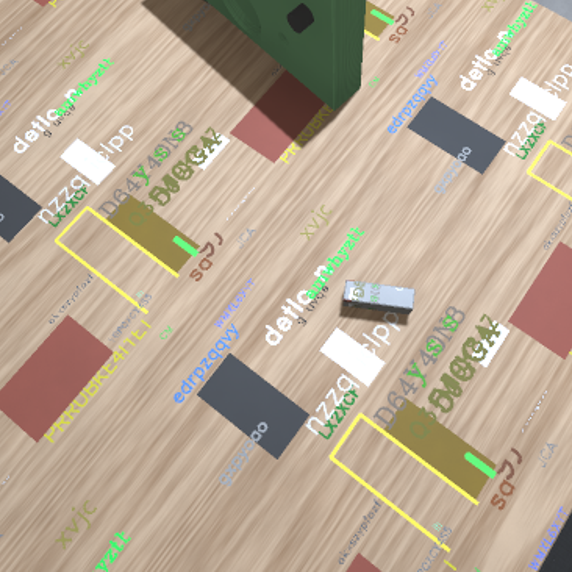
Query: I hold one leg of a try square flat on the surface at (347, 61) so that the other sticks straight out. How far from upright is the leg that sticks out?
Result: 90 deg
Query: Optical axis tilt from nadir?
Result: 15 deg
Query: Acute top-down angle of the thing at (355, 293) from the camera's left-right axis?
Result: 9 deg
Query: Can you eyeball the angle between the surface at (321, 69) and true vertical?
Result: 0 deg
